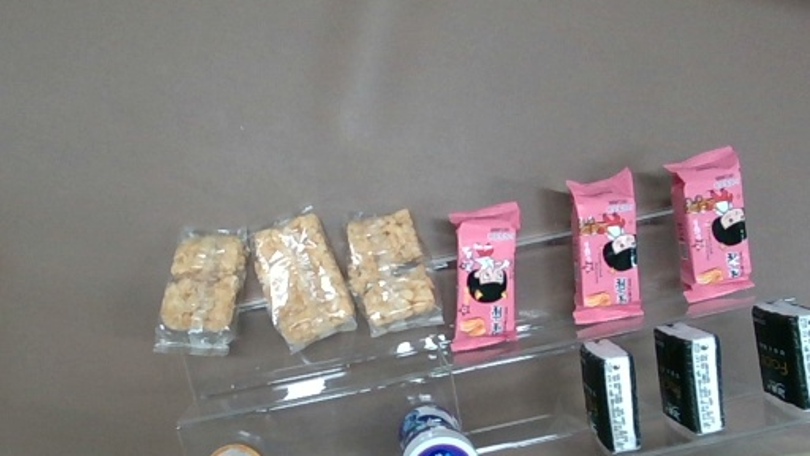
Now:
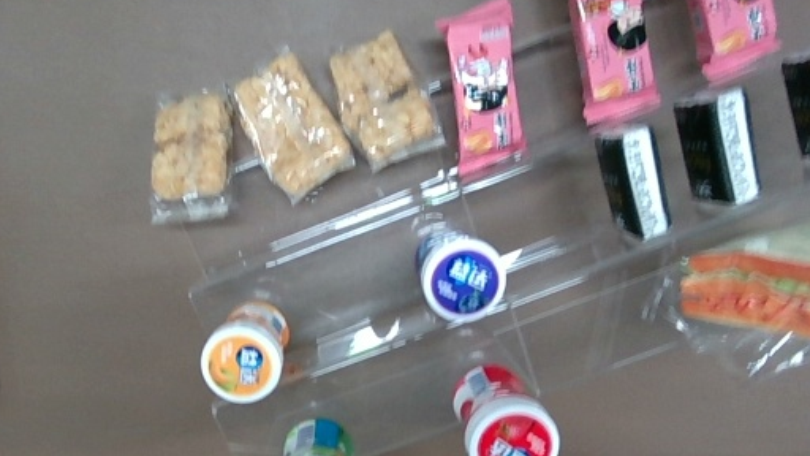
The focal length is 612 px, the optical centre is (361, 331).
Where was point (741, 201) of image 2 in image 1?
[706, 432]
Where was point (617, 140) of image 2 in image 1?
[600, 358]
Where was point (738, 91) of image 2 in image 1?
[711, 336]
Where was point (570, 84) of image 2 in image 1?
[564, 281]
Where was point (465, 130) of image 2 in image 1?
[463, 314]
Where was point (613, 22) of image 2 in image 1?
[608, 242]
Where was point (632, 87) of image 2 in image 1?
[619, 300]
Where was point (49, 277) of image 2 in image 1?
[42, 376]
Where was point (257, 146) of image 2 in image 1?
[266, 292]
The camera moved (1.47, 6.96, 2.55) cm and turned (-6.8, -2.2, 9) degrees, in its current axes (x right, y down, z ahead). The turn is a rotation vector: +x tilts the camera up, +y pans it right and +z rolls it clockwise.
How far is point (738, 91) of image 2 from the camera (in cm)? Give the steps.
Same point in image 1: (711, 336)
Lens distortion: small
With the camera's turn undone = (711, 336) rotated by (6.8, 2.2, -9) degrees = (738, 204)
Parallax in y = 204 − 91 = 113 px
Pixels from centre = 204 − 331 = -127 px
Depth = (focal length × move down − pixels from centre × move ahead) / parallax = (612 × 6.96 − (-127) × 2.55) / 113 = (4259.52 − (-323.85)) / 113 = 4583.37 / 113 = 40.6 cm
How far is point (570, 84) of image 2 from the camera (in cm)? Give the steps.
Same point in image 1: (564, 281)
Lens distortion: small
With the camera's turn undone = (564, 281) rotated by (6.8, 2.2, -9) degrees = (578, 172)
Parallax in y = 172 − 84 = 88 px
Pixels from centre = 172 − 331 = -159 px
Depth = (focal length × move down − pixels from centre × move ahead) / parallax = (612 × 6.96 − (-159) × 2.55) / 88 = (4259.52 − (-405.45)) / 88 = 4664.97 / 88 = 53.0 cm
